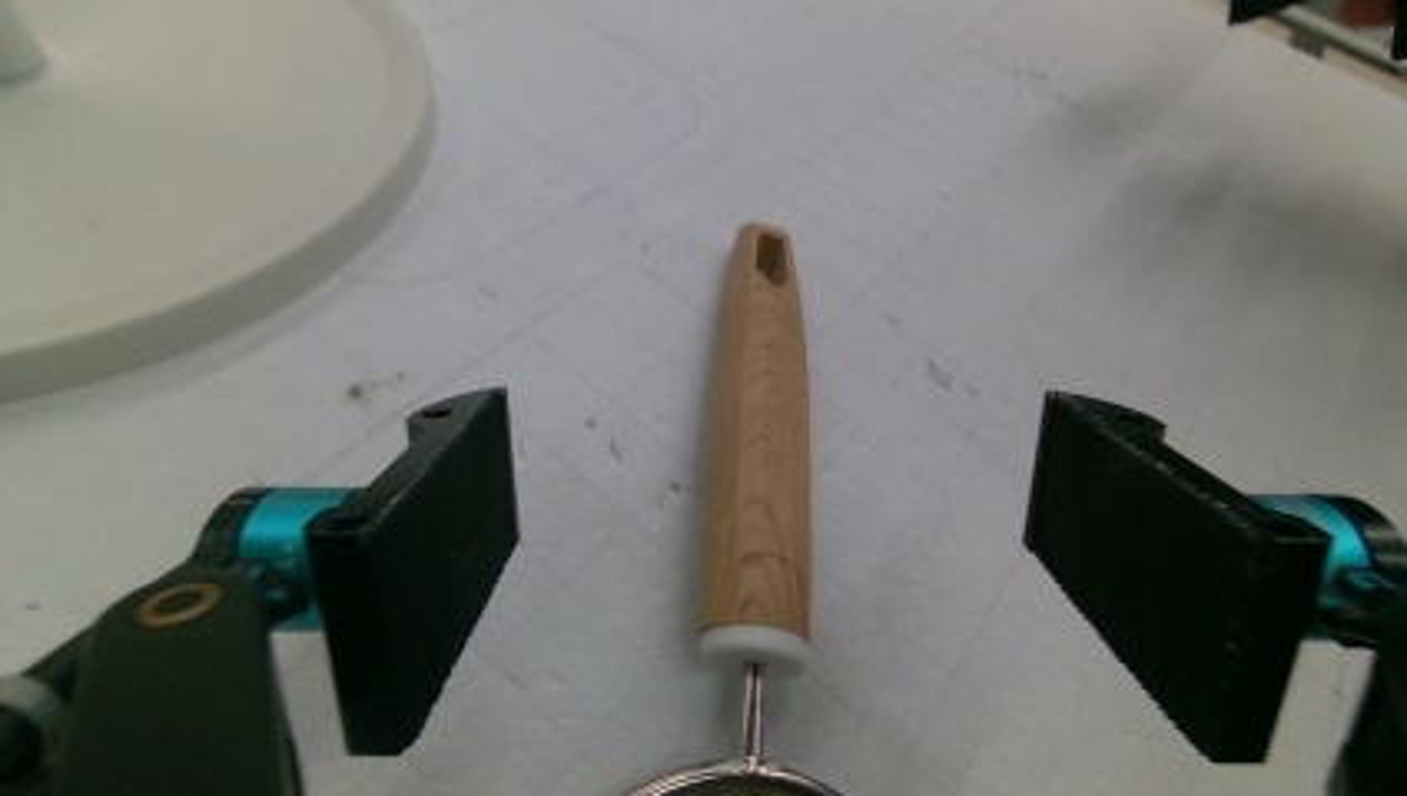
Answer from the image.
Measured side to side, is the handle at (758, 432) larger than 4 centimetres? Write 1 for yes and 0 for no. 0
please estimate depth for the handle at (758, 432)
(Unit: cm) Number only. 15.2
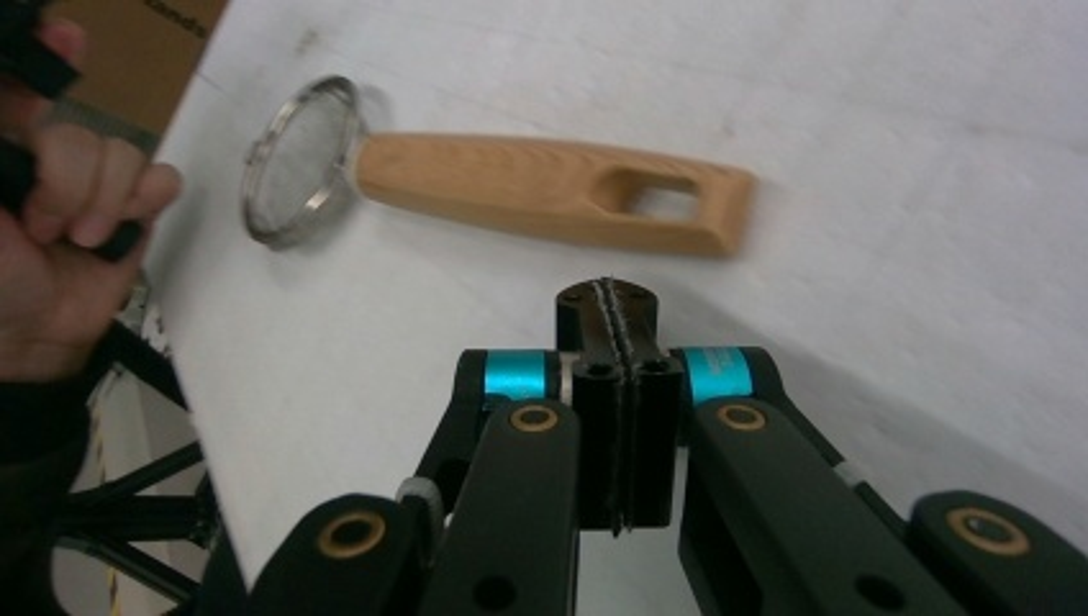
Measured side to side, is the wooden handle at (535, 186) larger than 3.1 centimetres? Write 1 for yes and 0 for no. 0
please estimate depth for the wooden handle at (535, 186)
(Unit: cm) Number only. 12.2
